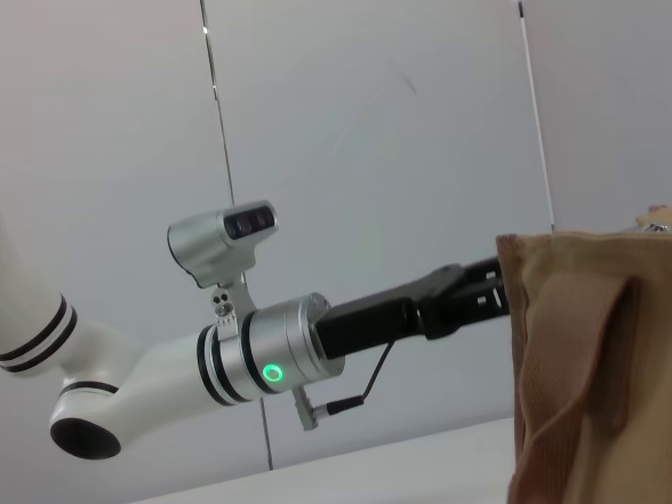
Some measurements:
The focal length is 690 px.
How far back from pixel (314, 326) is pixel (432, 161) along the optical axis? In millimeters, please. 393 millimeters
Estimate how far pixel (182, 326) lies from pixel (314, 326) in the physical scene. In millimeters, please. 359 millimeters
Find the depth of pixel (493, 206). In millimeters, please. 871 millimeters
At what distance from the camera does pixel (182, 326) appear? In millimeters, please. 783 millimeters
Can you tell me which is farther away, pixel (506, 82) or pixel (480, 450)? Pixel (506, 82)
